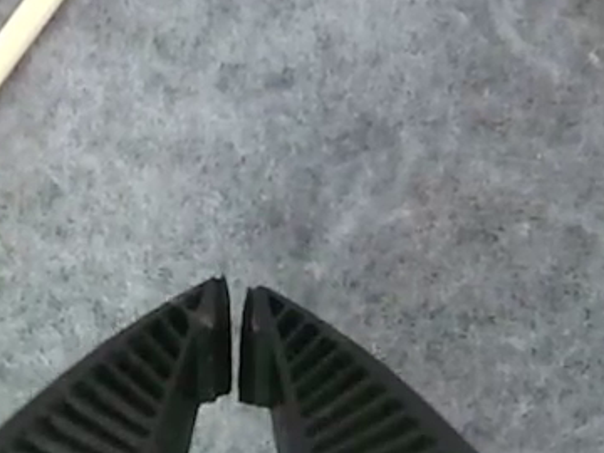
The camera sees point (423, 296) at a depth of 15.7 cm.
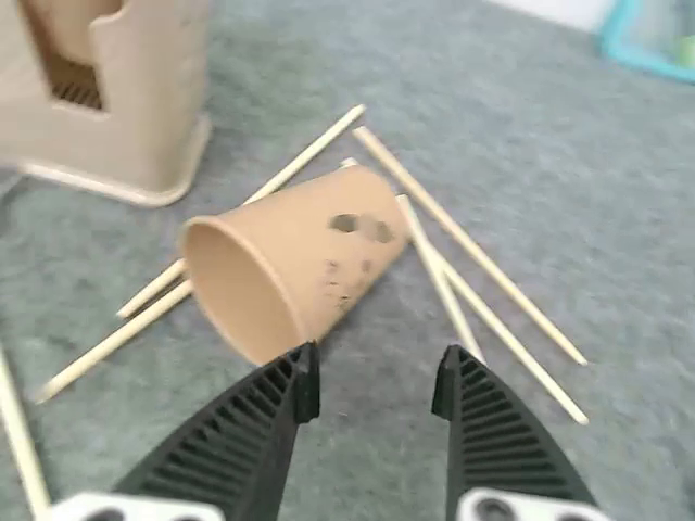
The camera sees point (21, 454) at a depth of 18.3 cm.
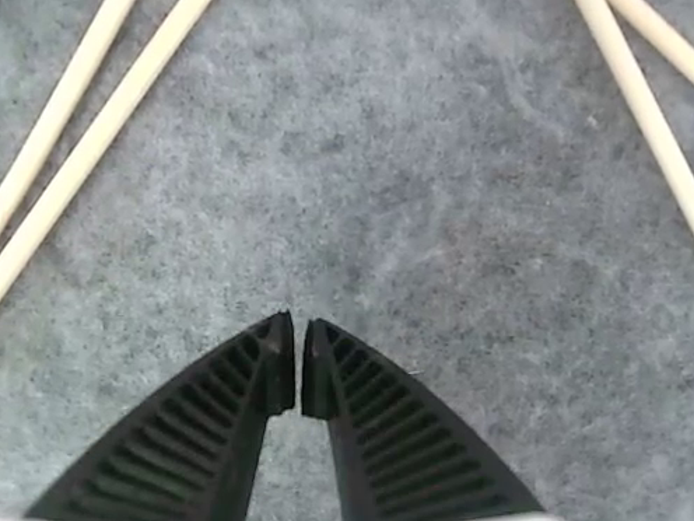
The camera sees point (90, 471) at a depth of 8.7 cm.
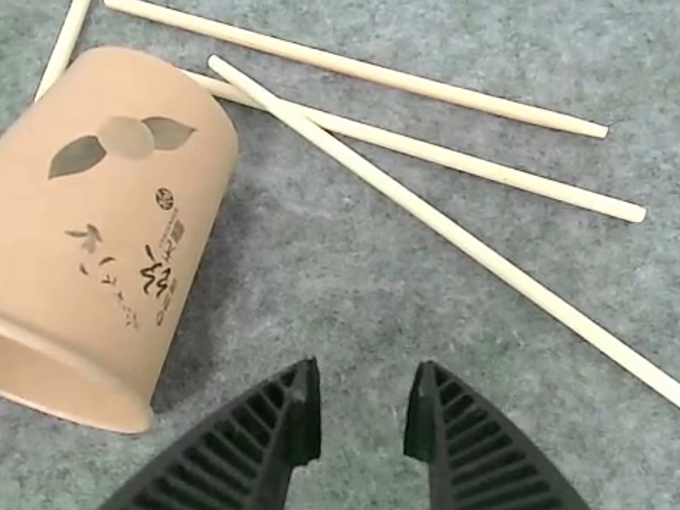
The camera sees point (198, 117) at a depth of 18.2 cm.
